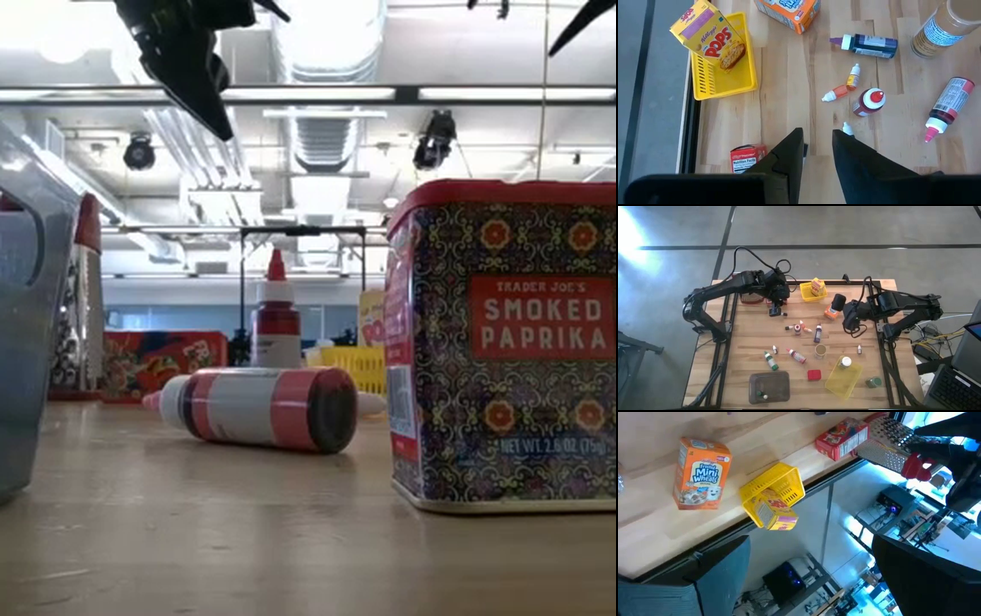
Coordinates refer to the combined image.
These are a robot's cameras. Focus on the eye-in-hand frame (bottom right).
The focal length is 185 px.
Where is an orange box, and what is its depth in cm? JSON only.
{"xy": [702, 472], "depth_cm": 31.4}
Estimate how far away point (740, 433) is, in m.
0.35
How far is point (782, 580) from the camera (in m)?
2.66
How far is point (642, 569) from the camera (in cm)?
40.9
